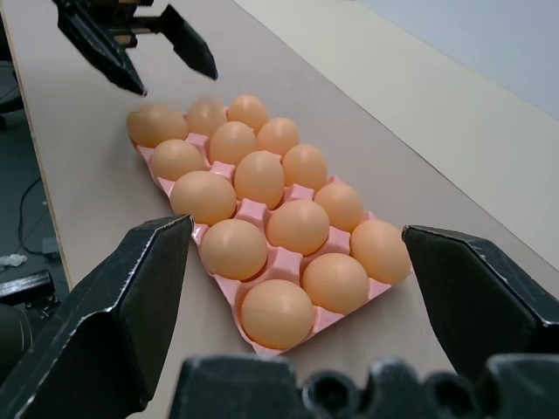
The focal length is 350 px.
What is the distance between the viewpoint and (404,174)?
382 millimetres

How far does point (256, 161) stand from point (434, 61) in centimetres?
60.3

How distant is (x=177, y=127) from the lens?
298 millimetres

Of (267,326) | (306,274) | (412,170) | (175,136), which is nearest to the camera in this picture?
(267,326)

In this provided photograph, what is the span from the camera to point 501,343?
0.063m

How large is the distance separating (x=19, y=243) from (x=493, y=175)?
126.1cm

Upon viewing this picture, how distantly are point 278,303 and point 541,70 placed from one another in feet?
2.156

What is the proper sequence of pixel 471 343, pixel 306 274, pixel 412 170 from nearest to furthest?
pixel 471 343
pixel 306 274
pixel 412 170

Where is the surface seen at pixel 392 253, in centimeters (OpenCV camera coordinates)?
(7.9, 3.1, 23.3)

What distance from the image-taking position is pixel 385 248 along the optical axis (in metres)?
0.234

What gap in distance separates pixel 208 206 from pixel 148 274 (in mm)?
165

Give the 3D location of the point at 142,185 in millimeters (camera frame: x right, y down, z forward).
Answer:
(-112, -20, 292)

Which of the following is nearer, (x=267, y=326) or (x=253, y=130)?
(x=267, y=326)

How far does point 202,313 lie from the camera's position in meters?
0.220

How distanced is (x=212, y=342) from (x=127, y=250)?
0.513 feet

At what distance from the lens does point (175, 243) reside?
87mm

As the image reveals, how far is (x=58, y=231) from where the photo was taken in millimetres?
241

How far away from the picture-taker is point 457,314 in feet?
0.248

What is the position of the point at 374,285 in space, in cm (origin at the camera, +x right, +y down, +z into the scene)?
(6.7, 5.2, 23.3)

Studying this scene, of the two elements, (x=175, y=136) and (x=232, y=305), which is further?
(x=175, y=136)

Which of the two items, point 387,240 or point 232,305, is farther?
point 387,240

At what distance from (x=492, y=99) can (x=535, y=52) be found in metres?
0.097

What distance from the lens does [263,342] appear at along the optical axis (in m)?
0.191
